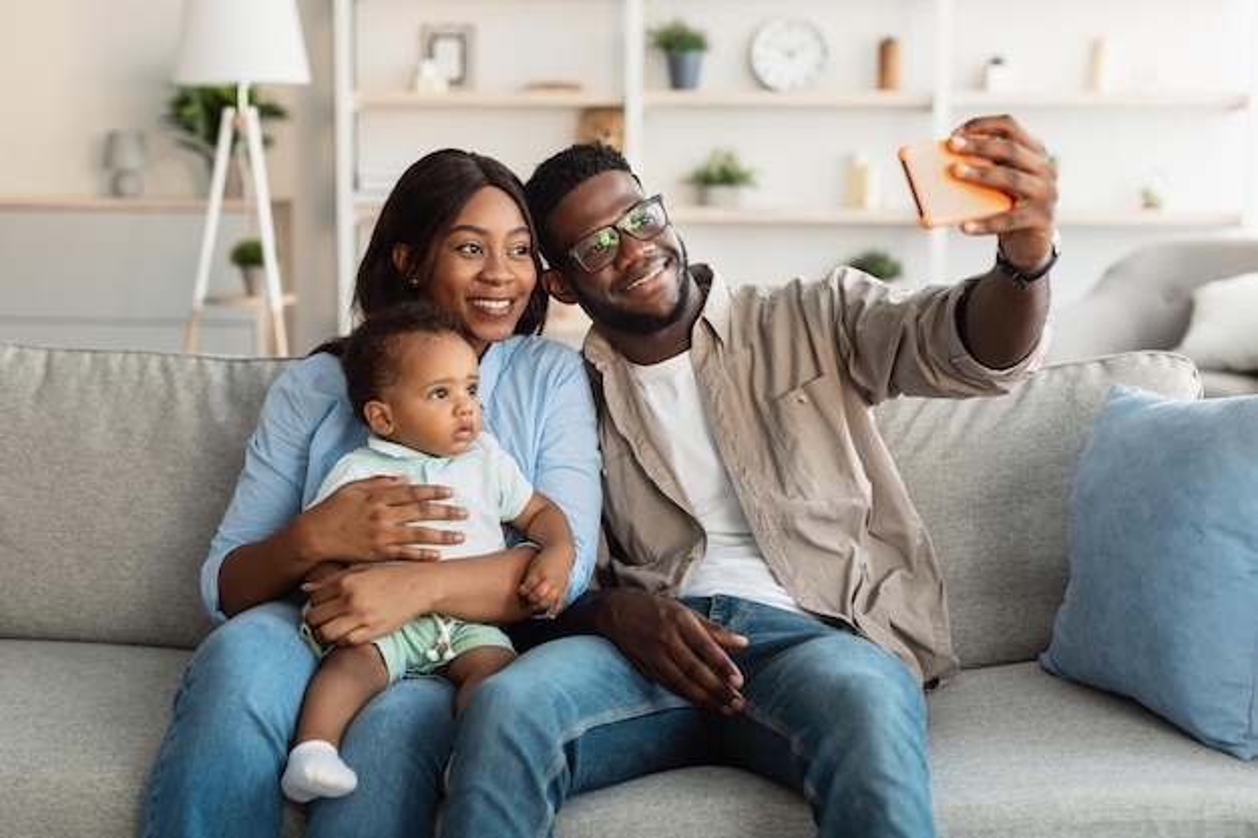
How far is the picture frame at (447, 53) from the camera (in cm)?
598.8
